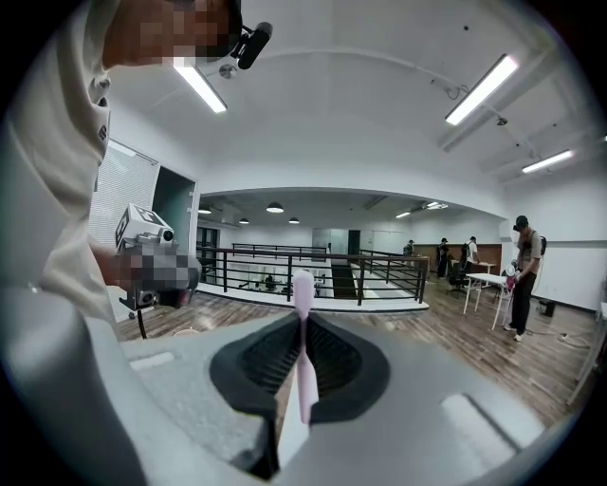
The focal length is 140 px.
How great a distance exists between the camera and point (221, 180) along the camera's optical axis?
255.4 centimetres

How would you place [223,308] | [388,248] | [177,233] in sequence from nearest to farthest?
[223,308], [177,233], [388,248]

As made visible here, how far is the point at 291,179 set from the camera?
240.9 cm

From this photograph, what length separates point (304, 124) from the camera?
2340mm

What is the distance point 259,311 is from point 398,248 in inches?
296.73

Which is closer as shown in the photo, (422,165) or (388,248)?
(422,165)

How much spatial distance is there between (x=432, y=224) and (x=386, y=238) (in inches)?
93.65

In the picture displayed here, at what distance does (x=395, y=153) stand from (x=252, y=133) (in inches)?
112.83

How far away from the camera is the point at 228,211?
5714mm

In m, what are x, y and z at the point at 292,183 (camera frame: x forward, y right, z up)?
(2.408, -0.219, 1.001)

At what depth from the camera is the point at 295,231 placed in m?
7.50

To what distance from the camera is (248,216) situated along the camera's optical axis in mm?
7716

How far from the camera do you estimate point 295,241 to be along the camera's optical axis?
24.768 feet

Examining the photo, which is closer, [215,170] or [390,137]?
[390,137]

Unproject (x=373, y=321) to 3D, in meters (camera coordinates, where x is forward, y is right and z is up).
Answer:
(1.949, 1.070, -1.268)

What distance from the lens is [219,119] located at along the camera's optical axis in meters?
2.38

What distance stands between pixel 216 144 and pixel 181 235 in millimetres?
2124

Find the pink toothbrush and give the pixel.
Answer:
(302,284)
